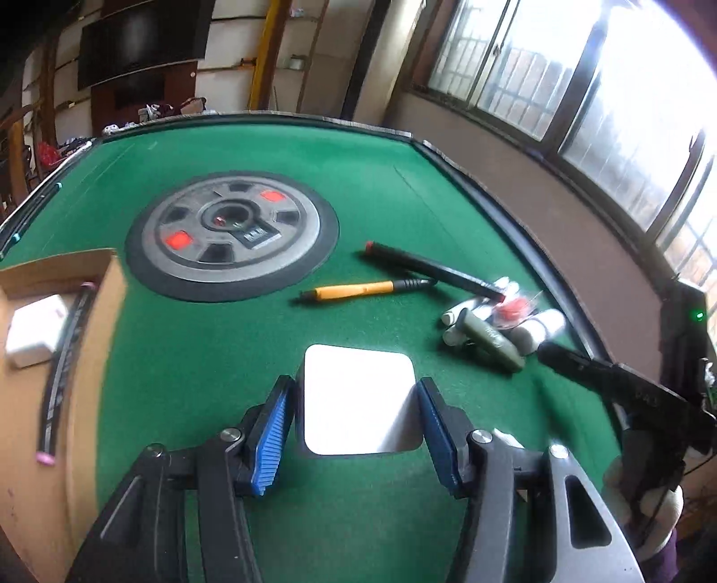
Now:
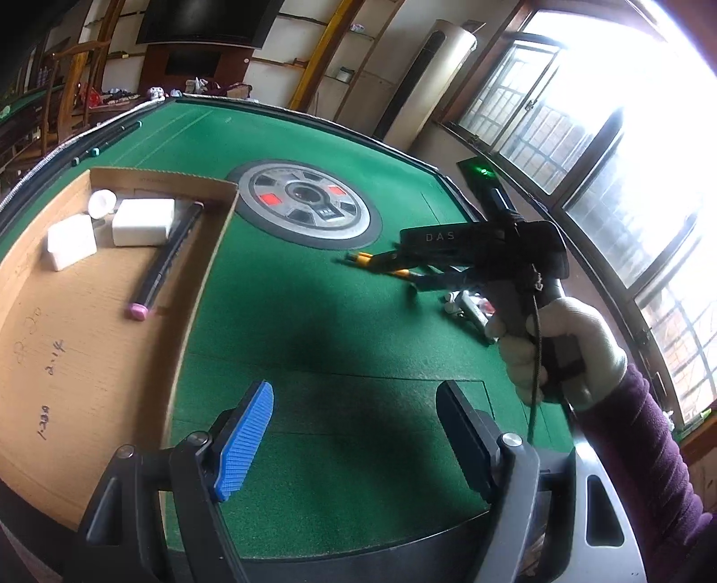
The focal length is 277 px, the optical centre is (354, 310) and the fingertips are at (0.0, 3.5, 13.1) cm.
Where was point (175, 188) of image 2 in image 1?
[61, 272]
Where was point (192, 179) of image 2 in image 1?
[67, 258]
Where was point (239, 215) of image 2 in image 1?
[139, 281]
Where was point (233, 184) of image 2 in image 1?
[110, 246]
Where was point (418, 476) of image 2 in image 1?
out of view
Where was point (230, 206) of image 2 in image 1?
[102, 282]
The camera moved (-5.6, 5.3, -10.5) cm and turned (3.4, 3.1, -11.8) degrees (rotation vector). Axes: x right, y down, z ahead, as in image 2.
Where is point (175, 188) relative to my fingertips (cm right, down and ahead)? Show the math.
Match in image 1: (61, 272)
Lens distortion: too large to triangulate
Estimated depth ≈ 22.8 cm
Right of the camera ≈ -19.0 cm
Down from the camera ≈ -13.0 cm
From the fingertips = (right, down, depth) − fingertips = (-19.0, -13.0, 22.8) − (0.0, 3.5, 13.1) = (-19.0, -16.5, 9.7) cm
Between the fingers? no
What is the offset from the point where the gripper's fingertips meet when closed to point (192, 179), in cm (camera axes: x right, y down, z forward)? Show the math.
Match in image 1: (67, 258)
Lens distortion: too large to triangulate
Estimated depth ≈ 22.8 cm
Right of the camera ≈ -16.9 cm
Down from the camera ≈ -13.7 cm
From the fingertips = (right, down, depth) − fingertips = (-16.9, -13.7, 22.8) − (0.0, 3.5, 13.1) = (-16.9, -17.2, 9.7) cm
Between the fingers? no
